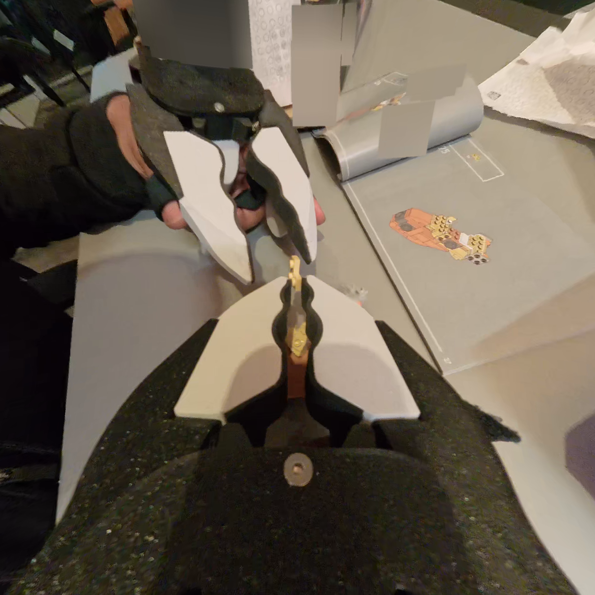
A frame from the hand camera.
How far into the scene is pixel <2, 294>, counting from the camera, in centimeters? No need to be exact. About 21 cm
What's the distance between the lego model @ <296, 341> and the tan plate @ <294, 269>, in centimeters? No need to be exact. About 4 cm
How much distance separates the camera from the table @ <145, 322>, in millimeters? About 217 mm
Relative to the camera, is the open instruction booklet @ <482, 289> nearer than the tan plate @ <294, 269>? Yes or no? No
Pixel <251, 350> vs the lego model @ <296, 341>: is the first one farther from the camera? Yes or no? No
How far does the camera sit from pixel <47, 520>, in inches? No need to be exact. About 6 in
